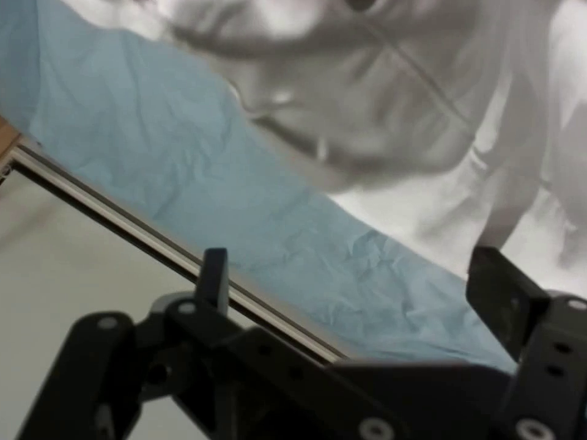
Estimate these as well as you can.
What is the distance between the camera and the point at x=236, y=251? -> 31.8 inches
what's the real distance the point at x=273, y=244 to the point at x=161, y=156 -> 8.4 inches
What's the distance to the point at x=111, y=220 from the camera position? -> 51.0 inches
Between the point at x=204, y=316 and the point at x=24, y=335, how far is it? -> 49.7 inches
